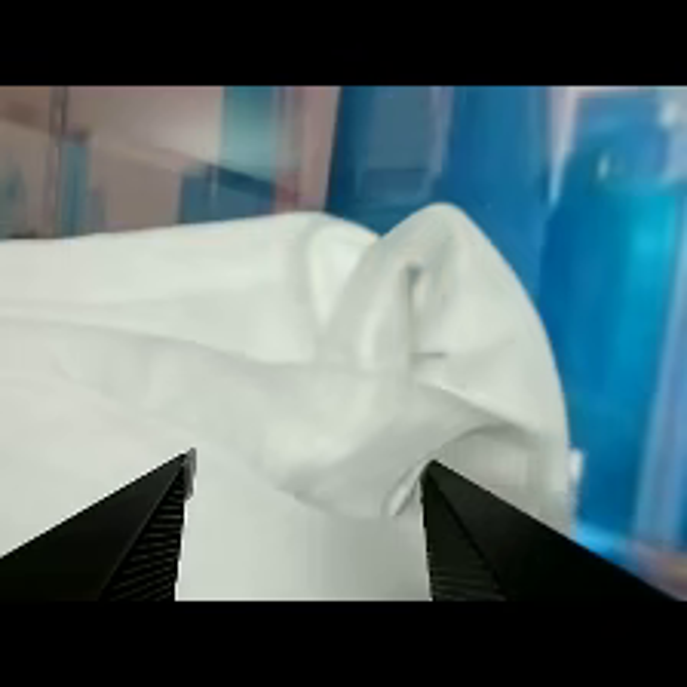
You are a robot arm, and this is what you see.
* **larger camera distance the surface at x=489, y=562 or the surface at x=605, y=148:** The surface at x=605, y=148
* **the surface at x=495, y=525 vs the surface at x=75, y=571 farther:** The surface at x=495, y=525
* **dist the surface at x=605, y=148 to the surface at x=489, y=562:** 17.0 centimetres
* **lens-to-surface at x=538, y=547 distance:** 13.9 centimetres
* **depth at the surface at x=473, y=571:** 15.4 centimetres
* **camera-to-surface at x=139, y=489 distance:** 16.8 centimetres
